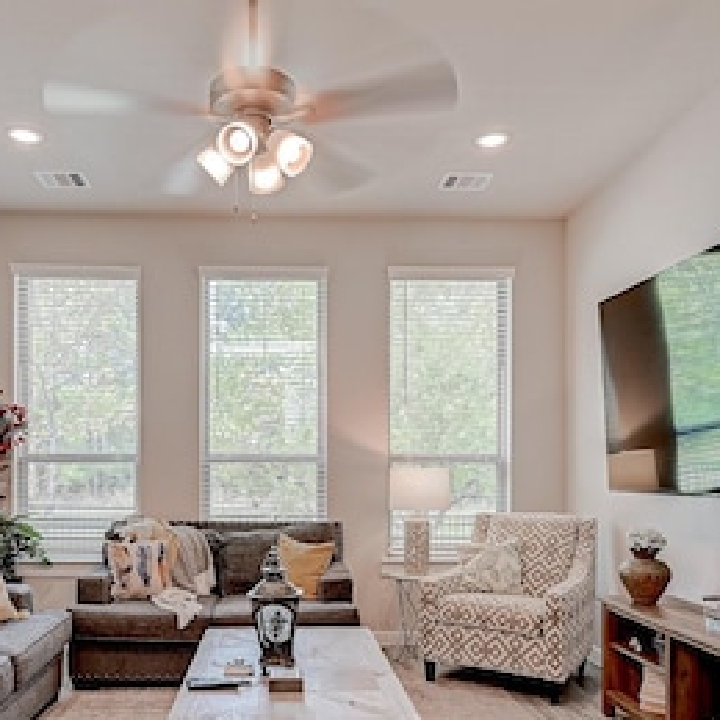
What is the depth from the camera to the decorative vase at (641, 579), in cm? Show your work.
Edges: (644, 551), (644, 608)
Real size across the line of sight: about 27.1 cm
Size in pixels = 608 - 551 = 57 px
Focal length: about 780 px
Depth = focal length * real size / size in pixels = 780 * 27.1 / 57 = 370.8 cm
